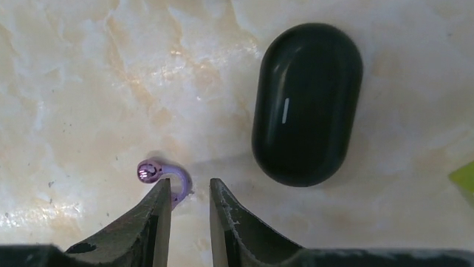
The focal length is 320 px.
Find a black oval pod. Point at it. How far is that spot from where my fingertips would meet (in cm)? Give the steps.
Where the fingertips would meet: at (190, 186), depth ≈ 14.9 cm
Black oval pod: at (310, 73), depth ≈ 11.9 cm
Ahead = object depth - fingertip depth = 11.9 - 14.9 = -3.0 cm
Right of the fingertips ≈ 4.6 cm
Down from the fingertips ≈ -4.6 cm
Total distance = √(ahead² + right² + down²) = √((-3.0)² + 4.6² + (-4.6)²) = 7.2 cm
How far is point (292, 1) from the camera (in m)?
0.136
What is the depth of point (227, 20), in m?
0.145
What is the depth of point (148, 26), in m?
0.155
